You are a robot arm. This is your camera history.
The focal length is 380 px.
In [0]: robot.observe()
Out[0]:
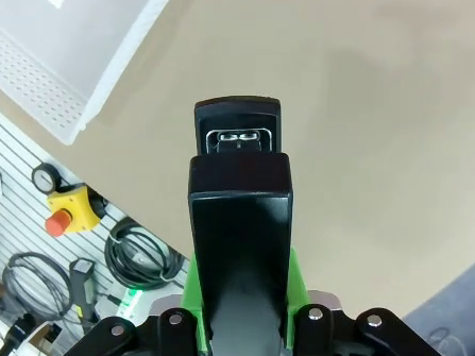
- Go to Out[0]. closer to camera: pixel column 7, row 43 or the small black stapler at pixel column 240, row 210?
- the small black stapler at pixel column 240, row 210
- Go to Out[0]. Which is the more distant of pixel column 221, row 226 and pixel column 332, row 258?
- pixel column 332, row 258
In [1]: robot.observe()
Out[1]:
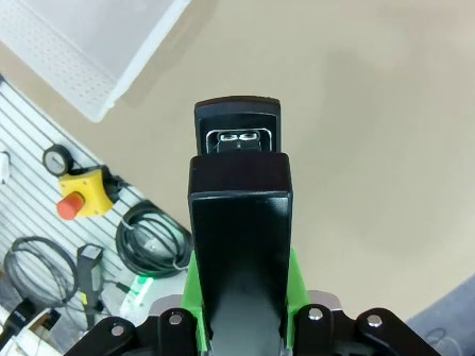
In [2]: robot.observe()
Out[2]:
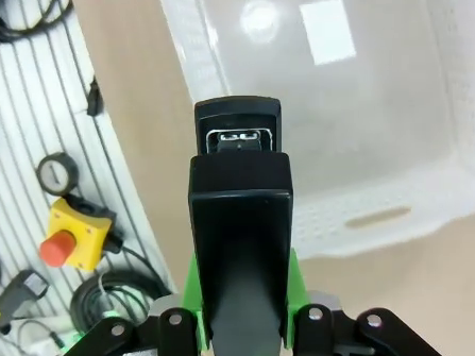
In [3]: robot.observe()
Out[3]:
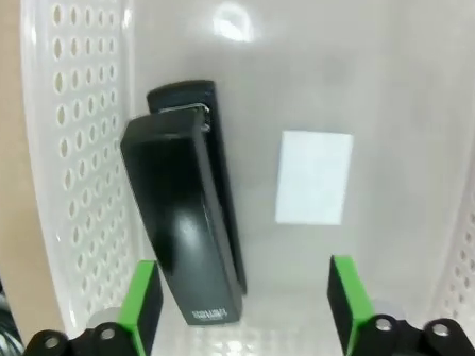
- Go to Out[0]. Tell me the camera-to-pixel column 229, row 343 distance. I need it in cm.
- 12.5 cm
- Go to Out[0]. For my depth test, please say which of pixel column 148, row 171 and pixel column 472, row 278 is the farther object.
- pixel column 472, row 278
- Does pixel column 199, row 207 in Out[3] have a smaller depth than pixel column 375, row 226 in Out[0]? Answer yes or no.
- yes
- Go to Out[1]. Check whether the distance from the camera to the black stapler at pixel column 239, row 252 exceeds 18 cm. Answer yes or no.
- no
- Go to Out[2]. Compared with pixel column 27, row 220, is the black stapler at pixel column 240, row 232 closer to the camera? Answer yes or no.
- yes
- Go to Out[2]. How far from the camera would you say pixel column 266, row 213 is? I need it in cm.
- 9.4 cm
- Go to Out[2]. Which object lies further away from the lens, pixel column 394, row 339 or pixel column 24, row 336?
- pixel column 24, row 336
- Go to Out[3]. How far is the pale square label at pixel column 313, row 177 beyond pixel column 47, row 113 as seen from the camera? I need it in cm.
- 7.6 cm
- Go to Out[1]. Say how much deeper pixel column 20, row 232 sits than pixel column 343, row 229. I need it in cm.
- 31.8 cm
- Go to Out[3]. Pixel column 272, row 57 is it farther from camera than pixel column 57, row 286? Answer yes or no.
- yes
